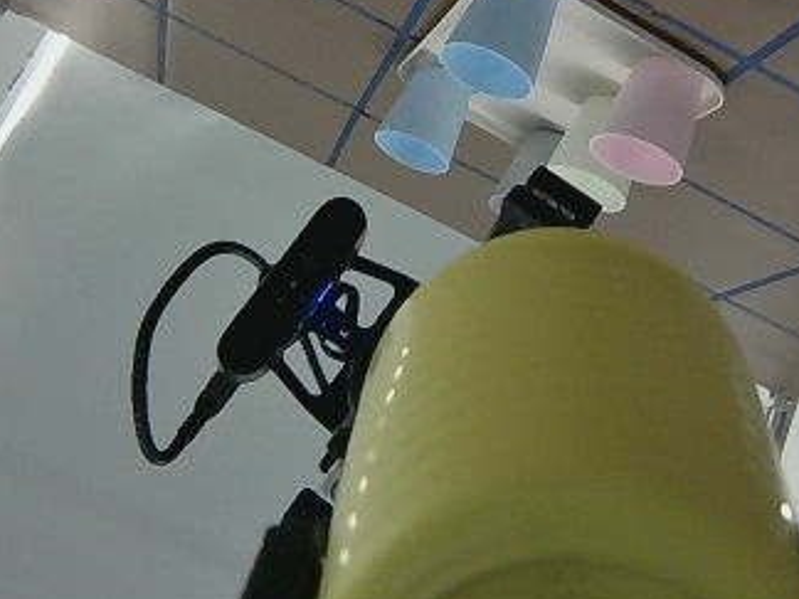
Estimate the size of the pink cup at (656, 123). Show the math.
Real size ≈ 9.9 cm
Opposite edges: (626, 176), (687, 69)
Size in pixels = sqrt((687 - 626)^2 + (176 - 69)^2) = 123 px
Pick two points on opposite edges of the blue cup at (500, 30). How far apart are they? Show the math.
Real size ≈ 6.5 cm
Opposite edges: (467, 14), (544, 52)
Size in pixels = sqrt((544 - 467)^2 + (52 - 14)^2) = 86 px
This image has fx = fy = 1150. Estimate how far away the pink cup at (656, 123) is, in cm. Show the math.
Depth = focal length * real size / size in pixels = 1150 * 9.9 / 123 = 92.6 cm
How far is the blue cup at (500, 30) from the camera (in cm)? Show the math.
Depth = focal length * real size / size in pixels = 1150 * 6.5 / 86 = 86.9 cm
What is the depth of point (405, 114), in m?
1.075
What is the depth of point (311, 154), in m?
1.495
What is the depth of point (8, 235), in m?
2.454
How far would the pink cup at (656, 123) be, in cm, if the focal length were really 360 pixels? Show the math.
Depth = focal length * real size / size in pixels = 360 * 9.9 / 123 = 29.0 cm
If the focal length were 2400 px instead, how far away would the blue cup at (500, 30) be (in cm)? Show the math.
Depth = focal length * real size / size in pixels = 2400 * 6.5 / 86 = 181.4 cm
